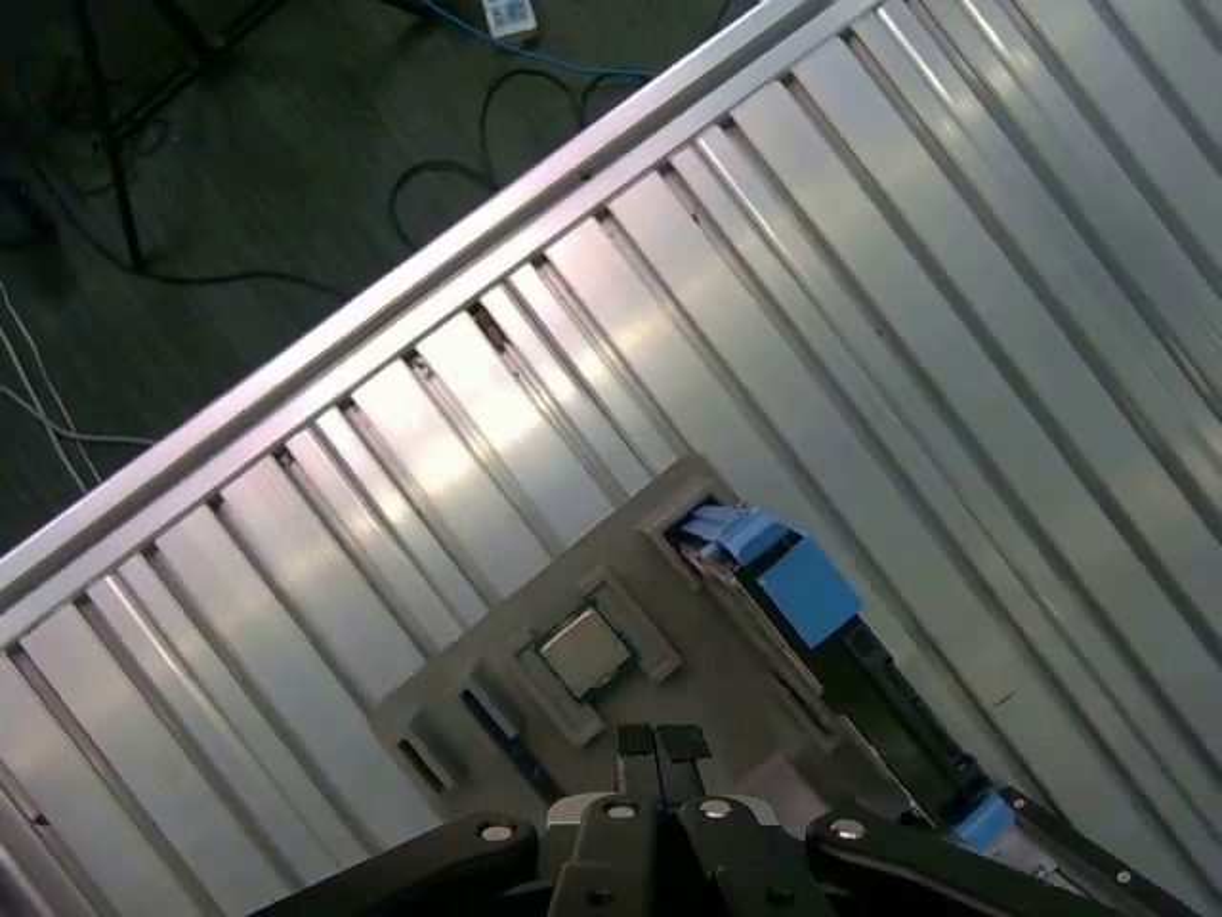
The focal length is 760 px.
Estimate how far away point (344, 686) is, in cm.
37.1
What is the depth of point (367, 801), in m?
0.369
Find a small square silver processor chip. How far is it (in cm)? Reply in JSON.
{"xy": [583, 650], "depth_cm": 35.4}
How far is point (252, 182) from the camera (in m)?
1.211
